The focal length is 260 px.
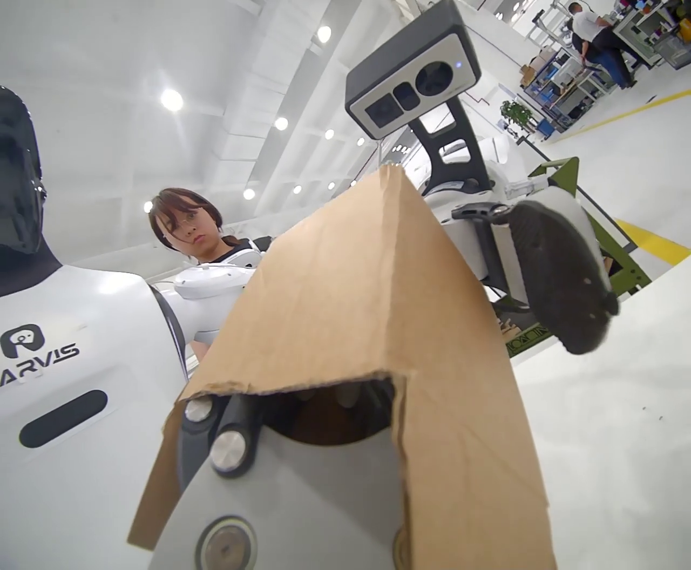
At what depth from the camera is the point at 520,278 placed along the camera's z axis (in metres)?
0.106

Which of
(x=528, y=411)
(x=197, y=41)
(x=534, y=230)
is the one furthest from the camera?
(x=197, y=41)

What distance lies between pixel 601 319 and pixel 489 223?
0.056 metres

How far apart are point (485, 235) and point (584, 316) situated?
0.053 metres

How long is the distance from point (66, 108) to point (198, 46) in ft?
5.368

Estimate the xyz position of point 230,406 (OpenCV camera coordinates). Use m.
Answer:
(-0.028, 0.034, 0.066)

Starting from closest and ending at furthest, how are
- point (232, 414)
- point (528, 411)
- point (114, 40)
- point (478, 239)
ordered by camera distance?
1. point (232, 414)
2. point (478, 239)
3. point (528, 411)
4. point (114, 40)

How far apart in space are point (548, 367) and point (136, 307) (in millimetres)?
624

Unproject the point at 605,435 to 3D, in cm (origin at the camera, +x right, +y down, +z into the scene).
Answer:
(31.3, 18.5, 26.4)

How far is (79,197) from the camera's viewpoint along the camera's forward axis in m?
3.164

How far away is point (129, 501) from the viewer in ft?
0.774

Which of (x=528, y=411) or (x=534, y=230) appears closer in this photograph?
(x=534, y=230)

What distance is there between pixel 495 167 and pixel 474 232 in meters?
0.120

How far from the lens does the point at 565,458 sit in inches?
11.25

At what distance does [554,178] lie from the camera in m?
0.595

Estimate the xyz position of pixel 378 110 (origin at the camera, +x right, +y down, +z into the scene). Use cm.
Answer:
(2.3, -9.4, 14.3)

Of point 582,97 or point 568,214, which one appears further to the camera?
point 582,97

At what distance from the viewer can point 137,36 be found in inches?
98.20

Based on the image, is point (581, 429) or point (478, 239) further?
point (581, 429)

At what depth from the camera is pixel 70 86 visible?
7.952ft

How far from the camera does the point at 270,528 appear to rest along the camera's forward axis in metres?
0.046

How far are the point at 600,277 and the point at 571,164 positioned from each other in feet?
2.428

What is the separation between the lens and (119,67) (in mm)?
2580
